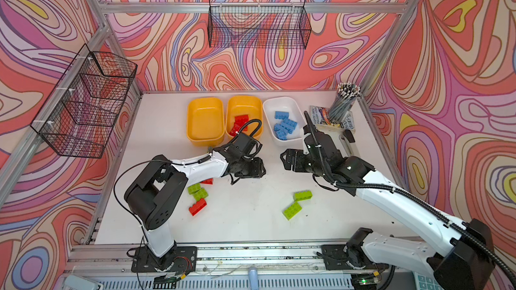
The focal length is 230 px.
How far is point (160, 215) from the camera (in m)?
0.476
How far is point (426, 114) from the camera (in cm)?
84.5
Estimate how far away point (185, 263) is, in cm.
72.9
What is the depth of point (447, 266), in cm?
41.1
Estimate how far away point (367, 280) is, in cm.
71.6
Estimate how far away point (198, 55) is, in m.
1.120
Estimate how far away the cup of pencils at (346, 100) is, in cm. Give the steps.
Endpoints: (341, 119), (351, 82)
Actual size ≈ 17.3 cm
Size in the image = sqrt((351 - 341)^2 + (119 - 82)^2) = 38 px
Depth = focal length * actual size / size in the image = 230 * 17.3 / 38 = 104.7 cm
